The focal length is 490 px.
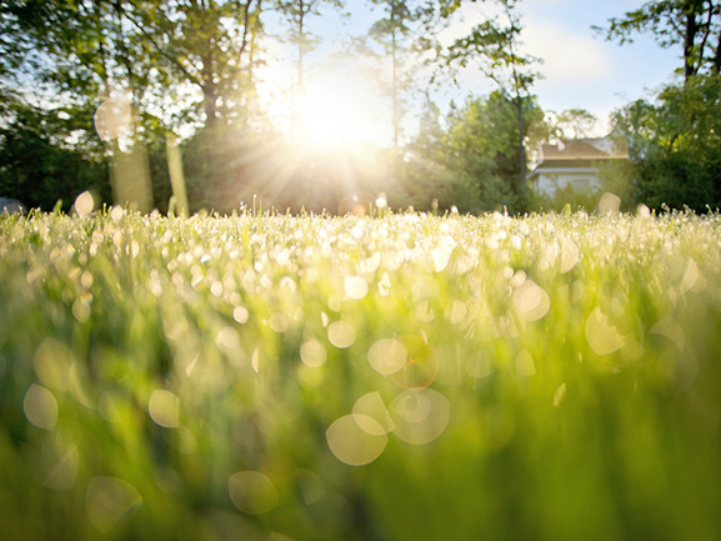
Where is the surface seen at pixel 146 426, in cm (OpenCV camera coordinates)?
(-31, 23, 71)

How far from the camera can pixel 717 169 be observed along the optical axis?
1791cm

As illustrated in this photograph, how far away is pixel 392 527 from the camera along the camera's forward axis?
458 millimetres

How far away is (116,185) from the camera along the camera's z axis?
1626 cm

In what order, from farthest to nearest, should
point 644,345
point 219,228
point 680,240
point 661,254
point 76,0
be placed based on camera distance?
point 76,0 > point 219,228 > point 680,240 > point 661,254 > point 644,345

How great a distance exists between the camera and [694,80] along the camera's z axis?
19.0 meters

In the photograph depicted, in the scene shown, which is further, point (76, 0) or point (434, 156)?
point (434, 156)

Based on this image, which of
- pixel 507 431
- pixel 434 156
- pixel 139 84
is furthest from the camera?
pixel 434 156

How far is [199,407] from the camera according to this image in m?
0.63

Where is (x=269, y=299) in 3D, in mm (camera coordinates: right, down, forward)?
(-233, 74, 1255)

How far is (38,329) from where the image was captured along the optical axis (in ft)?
3.36

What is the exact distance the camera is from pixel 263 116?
19.0 m

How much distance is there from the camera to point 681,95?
1901 cm

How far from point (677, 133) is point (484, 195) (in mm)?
8146

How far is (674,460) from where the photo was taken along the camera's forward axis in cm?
49

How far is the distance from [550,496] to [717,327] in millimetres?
643

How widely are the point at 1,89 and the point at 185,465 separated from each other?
17925mm

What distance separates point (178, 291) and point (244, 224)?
8.28ft

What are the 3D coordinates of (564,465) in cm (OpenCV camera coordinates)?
(20, 19, 47)

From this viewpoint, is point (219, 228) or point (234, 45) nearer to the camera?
point (219, 228)

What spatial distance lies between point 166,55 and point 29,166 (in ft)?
19.8

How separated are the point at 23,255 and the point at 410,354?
2035 mm

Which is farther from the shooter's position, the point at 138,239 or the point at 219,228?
the point at 219,228
